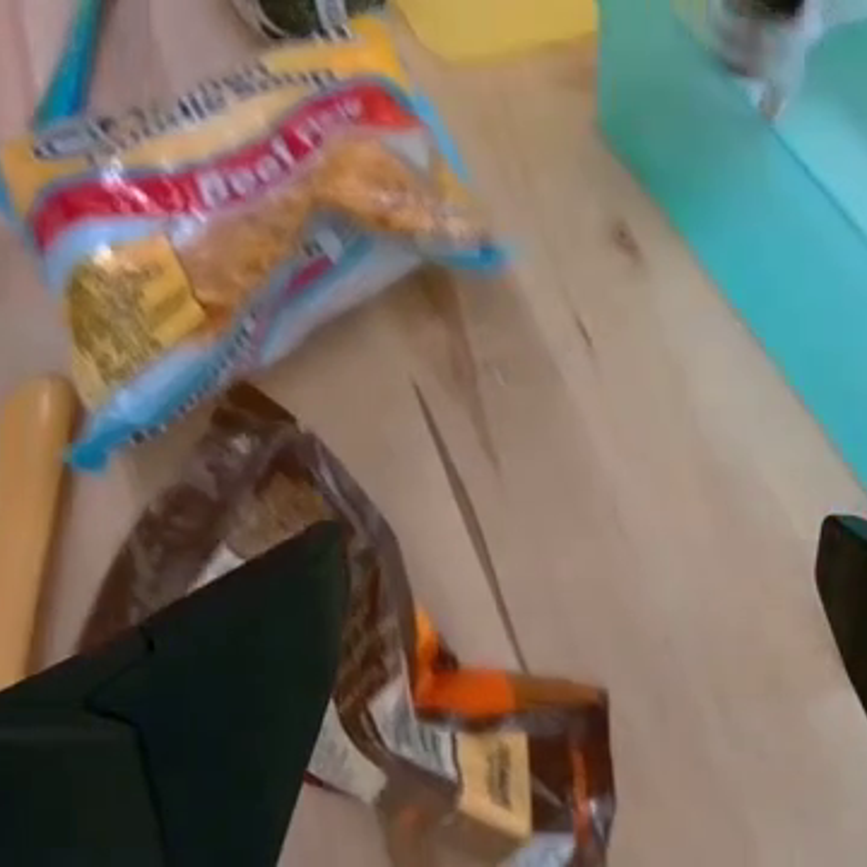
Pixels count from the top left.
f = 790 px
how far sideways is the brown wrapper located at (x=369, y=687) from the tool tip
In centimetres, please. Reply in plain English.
4.2 cm to the left, roughly.
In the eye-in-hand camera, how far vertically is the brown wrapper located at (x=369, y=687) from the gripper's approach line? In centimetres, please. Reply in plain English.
Just 4.5 cm down.
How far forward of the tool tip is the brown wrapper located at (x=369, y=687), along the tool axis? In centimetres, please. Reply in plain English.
Around 2.8 cm forward.
